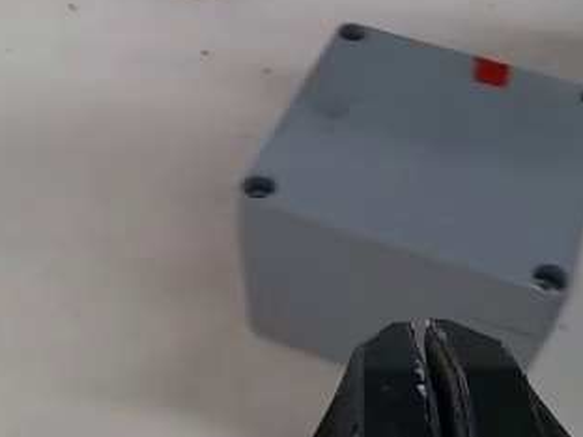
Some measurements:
- Please tell me the depth of the point at (249,269) as seen from the camera. Answer in a sentence.
- Seen from the camera, the point at (249,269) lies at a depth of 18.0 cm.
- If you measured straight from the point at (249,269) to the point at (251,357) with a ruler, what would you get? Answer in a sentence.
- Measured in 3D, the distance from the point at (249,269) to the point at (251,357) is 3.1 cm.
- Would you say the point at (251,357) is behind the point at (565,23), depth-wise, from the camera's view?
- nope
- Is the distance from the camera to the point at (294,148) greater than the distance to the point at (45,251)?
- nope
- camera to the point at (395,75) distance pls
Answer in a sentence.
- The distance from the camera to the point at (395,75) is 19.0 cm.
- Let me know the depth of the point at (318,120). Answer in a sentence.
- The camera's distance to the point at (318,120) comes out to 17.7 cm.
